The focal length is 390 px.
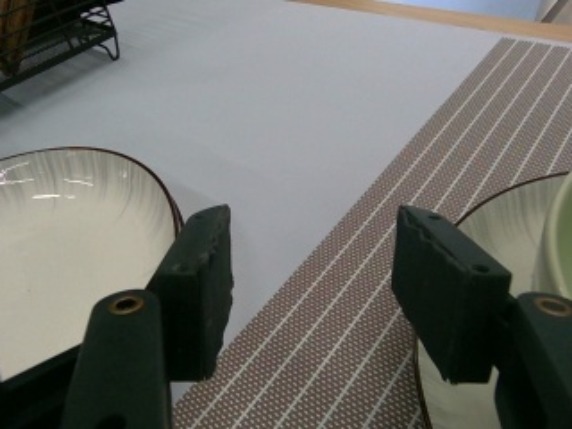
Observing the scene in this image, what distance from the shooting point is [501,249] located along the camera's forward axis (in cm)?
16.7

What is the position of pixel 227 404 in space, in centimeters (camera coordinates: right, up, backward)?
(-2.3, -7.5, -15.3)

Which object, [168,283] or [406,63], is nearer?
[168,283]

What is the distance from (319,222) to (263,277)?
4.4cm

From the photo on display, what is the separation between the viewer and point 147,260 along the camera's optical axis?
18.6 centimetres

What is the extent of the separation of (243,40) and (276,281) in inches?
11.21

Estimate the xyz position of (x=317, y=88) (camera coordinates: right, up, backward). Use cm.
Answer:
(2.4, 9.9, -30.4)

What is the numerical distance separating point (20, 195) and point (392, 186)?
214 millimetres

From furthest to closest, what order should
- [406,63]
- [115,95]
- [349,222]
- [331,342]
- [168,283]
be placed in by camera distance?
[115,95]
[406,63]
[349,222]
[331,342]
[168,283]

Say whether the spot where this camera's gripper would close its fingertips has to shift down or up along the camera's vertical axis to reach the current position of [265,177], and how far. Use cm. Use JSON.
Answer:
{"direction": "up", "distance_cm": 3.1}

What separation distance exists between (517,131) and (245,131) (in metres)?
0.176

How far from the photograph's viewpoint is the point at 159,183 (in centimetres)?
18.6

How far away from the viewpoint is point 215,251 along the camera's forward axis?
8.6cm

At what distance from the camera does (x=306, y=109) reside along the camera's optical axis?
0.937ft

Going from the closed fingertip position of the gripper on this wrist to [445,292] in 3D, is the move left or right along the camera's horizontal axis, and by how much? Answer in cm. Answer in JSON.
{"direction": "right", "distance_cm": 2.6}

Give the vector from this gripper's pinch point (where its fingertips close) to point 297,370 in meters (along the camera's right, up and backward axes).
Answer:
(-0.002, -0.056, -0.046)

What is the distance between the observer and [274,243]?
20.5 cm

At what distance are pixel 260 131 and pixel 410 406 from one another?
0.195 metres

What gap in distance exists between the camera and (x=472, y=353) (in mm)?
76

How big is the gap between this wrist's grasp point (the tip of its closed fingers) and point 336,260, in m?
0.084

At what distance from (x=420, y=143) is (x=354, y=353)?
0.143m

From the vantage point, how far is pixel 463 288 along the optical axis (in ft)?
0.241

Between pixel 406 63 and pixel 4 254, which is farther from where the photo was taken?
pixel 406 63

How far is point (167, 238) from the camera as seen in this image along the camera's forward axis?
175mm

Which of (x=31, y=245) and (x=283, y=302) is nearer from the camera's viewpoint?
(x=283, y=302)

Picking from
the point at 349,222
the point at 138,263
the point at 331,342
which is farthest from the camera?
the point at 349,222

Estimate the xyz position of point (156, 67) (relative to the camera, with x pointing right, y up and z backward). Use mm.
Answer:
(-123, 140, -365)
